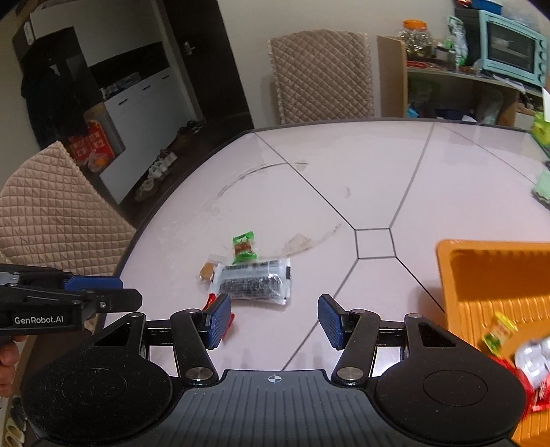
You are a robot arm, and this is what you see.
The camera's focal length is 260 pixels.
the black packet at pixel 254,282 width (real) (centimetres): 4
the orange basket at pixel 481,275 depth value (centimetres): 19
